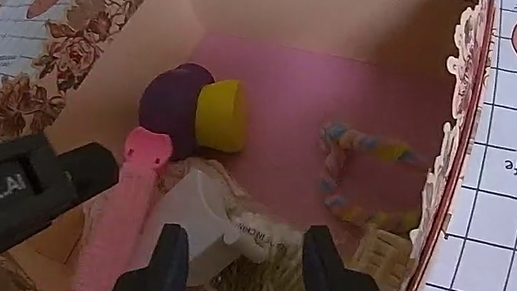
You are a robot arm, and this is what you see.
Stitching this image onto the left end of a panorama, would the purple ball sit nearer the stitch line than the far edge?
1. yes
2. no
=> 2. no
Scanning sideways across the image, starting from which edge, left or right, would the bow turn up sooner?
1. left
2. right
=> 1. left
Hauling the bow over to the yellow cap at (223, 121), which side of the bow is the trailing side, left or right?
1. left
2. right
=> 1. left
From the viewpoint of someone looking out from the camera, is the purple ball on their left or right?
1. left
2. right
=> 1. left
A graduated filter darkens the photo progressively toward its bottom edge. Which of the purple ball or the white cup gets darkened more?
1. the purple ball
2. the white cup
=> 2. the white cup
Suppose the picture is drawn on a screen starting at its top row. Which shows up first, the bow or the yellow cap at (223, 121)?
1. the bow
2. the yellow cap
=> 2. the yellow cap
